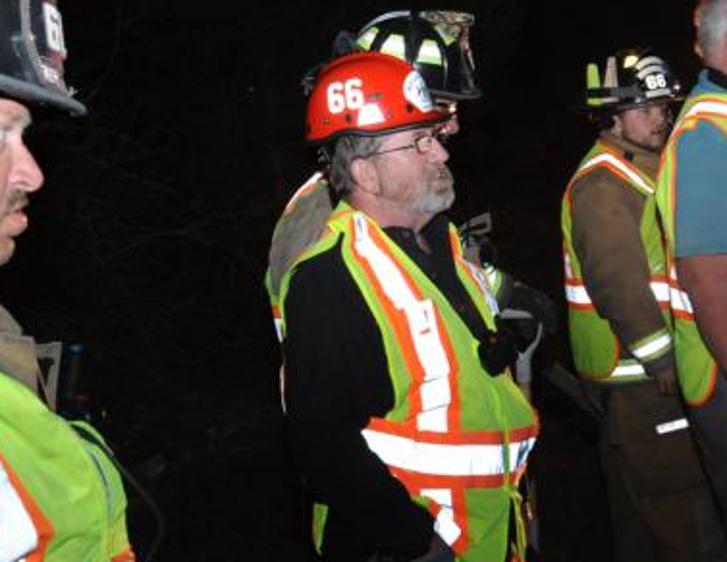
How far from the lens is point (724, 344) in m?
4.24

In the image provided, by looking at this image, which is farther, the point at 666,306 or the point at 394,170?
the point at 666,306

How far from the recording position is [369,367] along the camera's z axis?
3.22m

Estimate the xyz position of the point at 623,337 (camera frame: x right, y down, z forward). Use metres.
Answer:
(1.02, 0.22, 5.47)

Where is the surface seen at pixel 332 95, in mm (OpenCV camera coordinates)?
(-76, -450, 3457)

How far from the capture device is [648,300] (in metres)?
5.41

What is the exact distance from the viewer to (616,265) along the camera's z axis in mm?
5458

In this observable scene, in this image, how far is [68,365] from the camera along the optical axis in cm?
241

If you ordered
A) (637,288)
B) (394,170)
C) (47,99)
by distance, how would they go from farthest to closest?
(637,288)
(394,170)
(47,99)

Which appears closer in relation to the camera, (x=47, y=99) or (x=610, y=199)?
(x=47, y=99)

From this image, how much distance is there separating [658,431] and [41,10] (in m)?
3.94

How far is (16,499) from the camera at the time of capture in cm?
182

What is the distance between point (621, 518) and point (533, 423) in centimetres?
240

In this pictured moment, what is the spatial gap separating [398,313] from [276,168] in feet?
24.2

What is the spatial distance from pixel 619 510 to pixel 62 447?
416 centimetres

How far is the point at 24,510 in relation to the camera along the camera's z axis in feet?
6.02

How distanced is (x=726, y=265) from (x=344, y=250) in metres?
1.52

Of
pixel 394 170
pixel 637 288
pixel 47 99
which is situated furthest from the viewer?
pixel 637 288

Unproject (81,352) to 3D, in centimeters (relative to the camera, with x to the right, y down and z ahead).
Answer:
(-50, 13, 247)

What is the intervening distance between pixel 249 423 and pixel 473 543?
618 centimetres

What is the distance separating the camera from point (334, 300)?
322 centimetres

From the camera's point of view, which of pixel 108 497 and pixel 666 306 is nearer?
pixel 108 497

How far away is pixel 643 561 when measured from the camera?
575 centimetres
